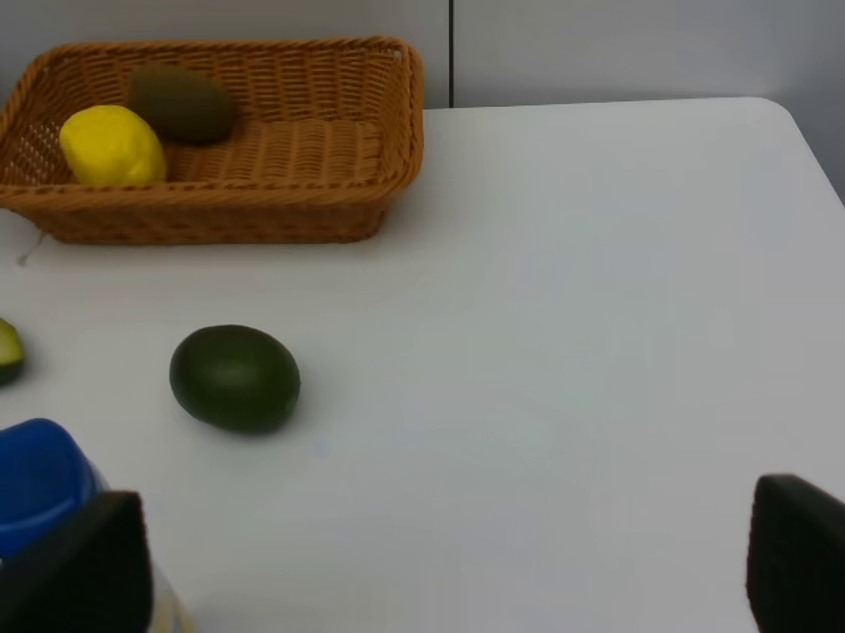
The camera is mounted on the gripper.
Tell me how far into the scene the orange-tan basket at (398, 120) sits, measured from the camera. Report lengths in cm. approx. 60.1 cm
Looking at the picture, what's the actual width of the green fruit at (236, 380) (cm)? approx. 7.2 cm
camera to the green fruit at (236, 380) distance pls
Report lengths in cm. approx. 42.6 cm
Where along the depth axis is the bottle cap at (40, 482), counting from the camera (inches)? approx. 9.8 in
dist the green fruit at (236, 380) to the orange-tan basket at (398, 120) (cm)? approx. 26.4 cm
